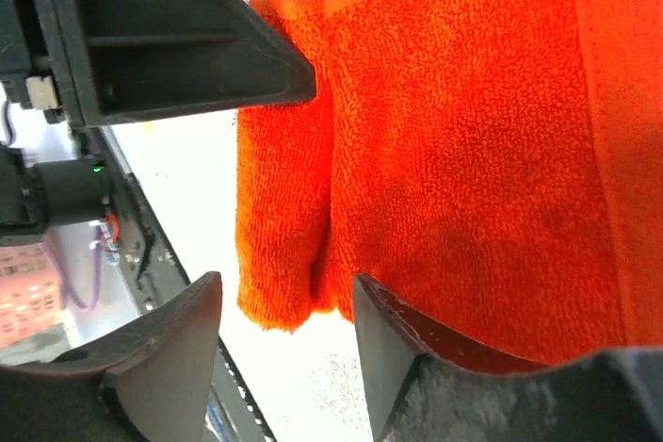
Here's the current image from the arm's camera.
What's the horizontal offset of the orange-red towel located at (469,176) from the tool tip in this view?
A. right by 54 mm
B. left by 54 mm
A. right by 54 mm

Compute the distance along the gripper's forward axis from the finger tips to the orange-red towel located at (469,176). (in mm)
8 mm

